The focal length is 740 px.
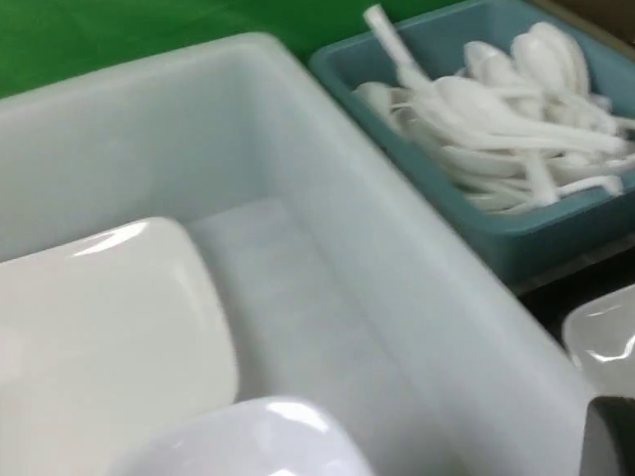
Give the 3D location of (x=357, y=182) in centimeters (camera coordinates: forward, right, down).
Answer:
(48.1, 2.6, -3.6)

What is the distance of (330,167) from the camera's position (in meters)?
0.52

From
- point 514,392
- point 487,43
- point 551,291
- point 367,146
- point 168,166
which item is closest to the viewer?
point 514,392

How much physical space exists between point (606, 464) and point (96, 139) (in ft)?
1.85

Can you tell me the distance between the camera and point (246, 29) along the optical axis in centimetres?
66.5

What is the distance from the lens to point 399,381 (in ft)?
1.70

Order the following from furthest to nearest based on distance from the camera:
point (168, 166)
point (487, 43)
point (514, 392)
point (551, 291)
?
point (487, 43)
point (168, 166)
point (551, 291)
point (514, 392)

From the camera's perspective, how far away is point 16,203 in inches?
24.15

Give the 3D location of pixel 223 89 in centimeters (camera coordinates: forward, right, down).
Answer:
(61.7, -7.7, -12.2)

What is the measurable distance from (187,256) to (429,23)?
32.5 centimetres

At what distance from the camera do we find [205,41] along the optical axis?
0.66 metres

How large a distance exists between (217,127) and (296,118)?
9.9 cm

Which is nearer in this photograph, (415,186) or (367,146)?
(367,146)

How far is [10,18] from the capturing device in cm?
58.4

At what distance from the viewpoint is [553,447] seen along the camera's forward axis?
34.3 cm

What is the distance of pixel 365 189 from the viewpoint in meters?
0.47

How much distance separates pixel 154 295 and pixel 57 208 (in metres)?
0.11

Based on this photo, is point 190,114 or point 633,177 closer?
point 633,177

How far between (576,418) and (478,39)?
0.51m

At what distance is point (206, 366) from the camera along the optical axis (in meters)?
0.54

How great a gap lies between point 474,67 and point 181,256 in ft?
1.14

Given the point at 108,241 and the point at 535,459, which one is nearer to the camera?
the point at 535,459

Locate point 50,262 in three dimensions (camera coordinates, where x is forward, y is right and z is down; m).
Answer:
(0.640, -0.223, 0.021)
